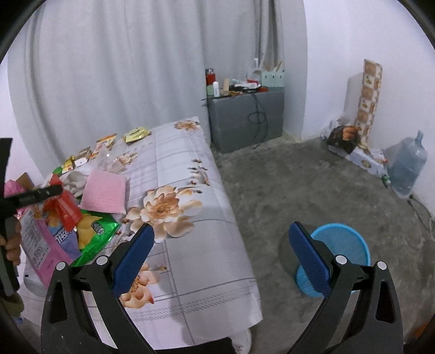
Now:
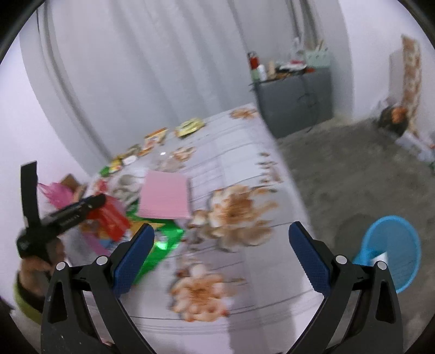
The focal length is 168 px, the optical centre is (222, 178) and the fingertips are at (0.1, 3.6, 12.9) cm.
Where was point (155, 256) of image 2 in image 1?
[93, 246]
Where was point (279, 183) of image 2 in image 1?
[206, 186]
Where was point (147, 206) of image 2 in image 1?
[89, 201]
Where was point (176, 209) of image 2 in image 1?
[113, 205]
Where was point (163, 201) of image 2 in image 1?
[102, 196]
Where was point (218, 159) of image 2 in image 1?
[155, 164]
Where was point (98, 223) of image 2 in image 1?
[50, 212]
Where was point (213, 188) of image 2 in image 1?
[148, 188]
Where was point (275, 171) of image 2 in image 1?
[203, 176]
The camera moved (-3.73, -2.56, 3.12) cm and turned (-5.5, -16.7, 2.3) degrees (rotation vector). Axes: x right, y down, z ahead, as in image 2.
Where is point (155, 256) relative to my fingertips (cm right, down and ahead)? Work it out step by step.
In image 1: (93, 246)
Lens distortion: too large to triangulate
Depth ≈ 23.3 cm
Right of the camera ≈ -10.7 cm
Down from the camera ≈ 12.4 cm
From the fingertips = (right, down, depth) - fingertips = (-10.7, 12.4, 23.3) - (0.1, 3.6, 12.9) = (-10.8, 8.8, 10.4) cm
If I closed now, would that point be between the fingertips? no
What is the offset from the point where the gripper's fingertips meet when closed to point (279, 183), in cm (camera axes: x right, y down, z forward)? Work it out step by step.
In image 1: (206, 186)
Lens distortion: too large to triangulate
Depth ≈ 27.8 cm
Right of the camera ≈ 9.9 cm
Down from the camera ≈ 0.8 cm
From the fingertips = (right, down, depth) - fingertips = (9.9, 0.8, 27.8) - (0.1, 3.6, 12.9) = (9.8, -2.8, 14.9) cm
If I closed now, would that point be between the fingertips? no
